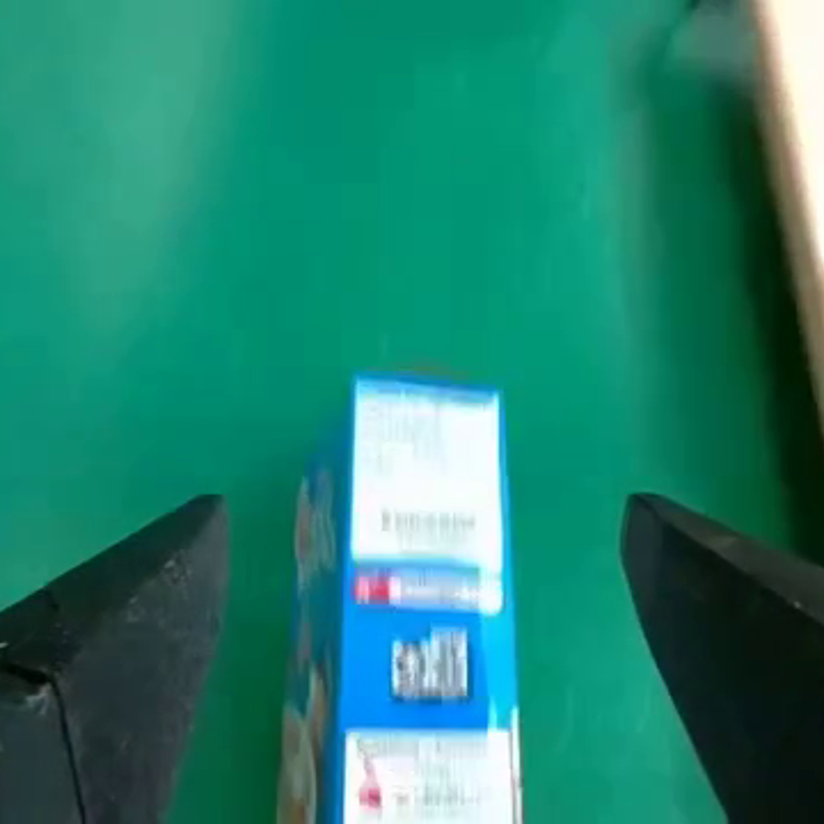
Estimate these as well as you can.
The left-right offset of the small blue cardboard cereal box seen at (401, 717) with respect to the end effector is 0.2 inches left.
Projected onto the approach axis, the distance from the fingertips to the small blue cardboard cereal box comes to 1.0 inches.
